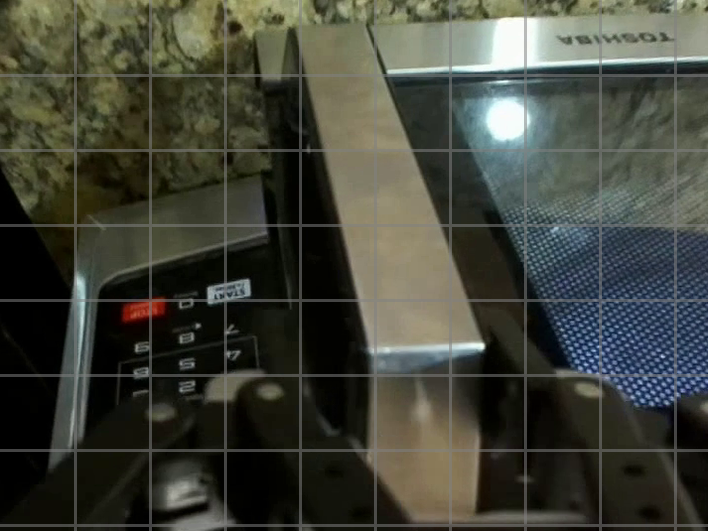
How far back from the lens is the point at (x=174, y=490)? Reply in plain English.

The camera's distance to the point at (x=174, y=490) comes out to 11.1 cm.

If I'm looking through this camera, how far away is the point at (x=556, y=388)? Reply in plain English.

In this image, the depth of the point at (x=556, y=388) is roughly 13.8 cm.

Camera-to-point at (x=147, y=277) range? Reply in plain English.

The depth of the point at (x=147, y=277) is 33.3 cm.

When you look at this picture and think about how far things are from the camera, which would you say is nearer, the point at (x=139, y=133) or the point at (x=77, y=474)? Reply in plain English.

The nearer to the camera, of the point at (x=139, y=133) and the point at (x=77, y=474), is the point at (x=77, y=474).

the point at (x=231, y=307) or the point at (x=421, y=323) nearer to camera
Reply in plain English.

The point at (x=231, y=307) and the point at (x=421, y=323) differ in depth, and the closer of them is the point at (x=421, y=323).

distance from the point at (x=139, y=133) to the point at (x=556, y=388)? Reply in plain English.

The 3D distance between the point at (x=139, y=133) and the point at (x=556, y=388) comes to 29.3 cm.

